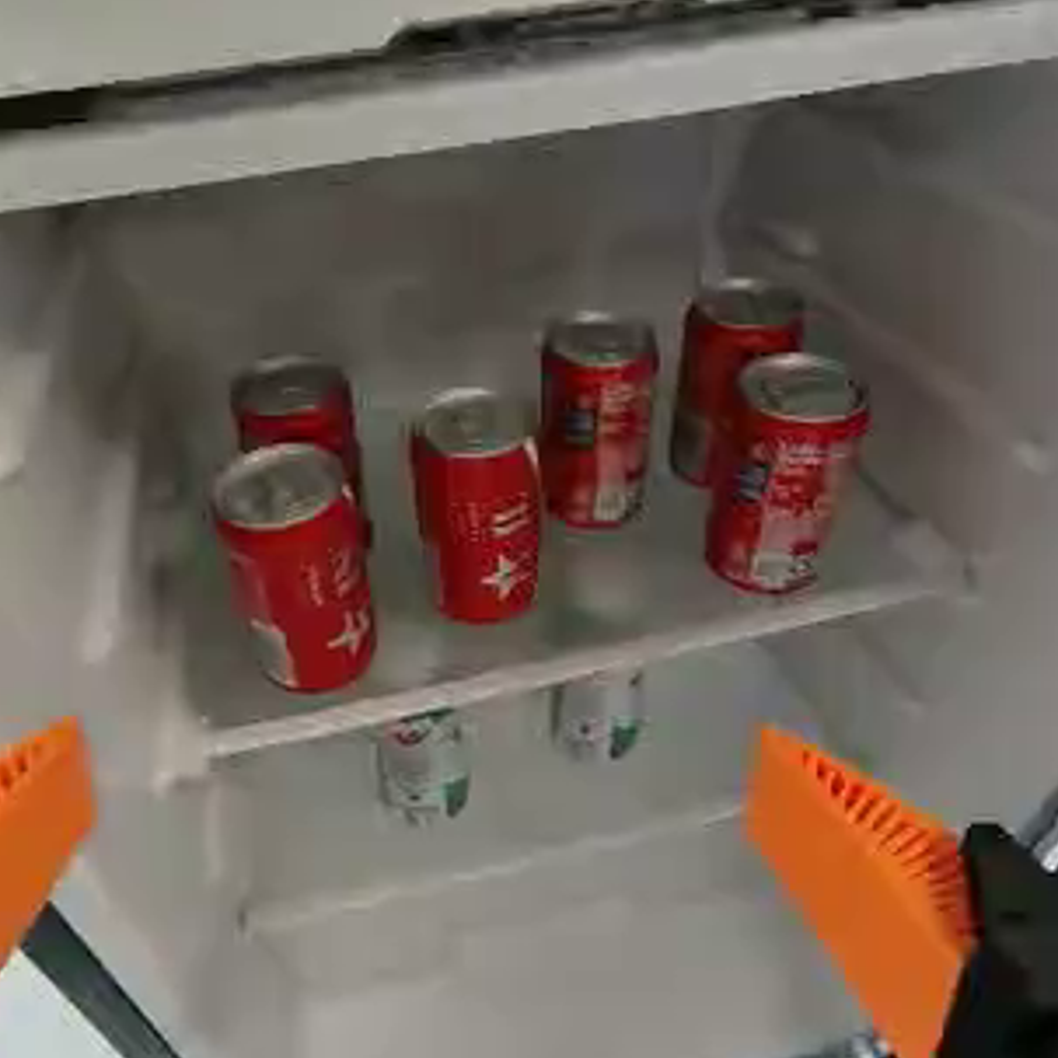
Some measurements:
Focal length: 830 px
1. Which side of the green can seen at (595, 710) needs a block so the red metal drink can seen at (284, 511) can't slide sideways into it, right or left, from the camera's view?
left
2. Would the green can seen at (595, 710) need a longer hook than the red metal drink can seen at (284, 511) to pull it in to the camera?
yes
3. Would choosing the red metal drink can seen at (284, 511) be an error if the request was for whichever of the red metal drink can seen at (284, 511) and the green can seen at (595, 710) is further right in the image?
yes
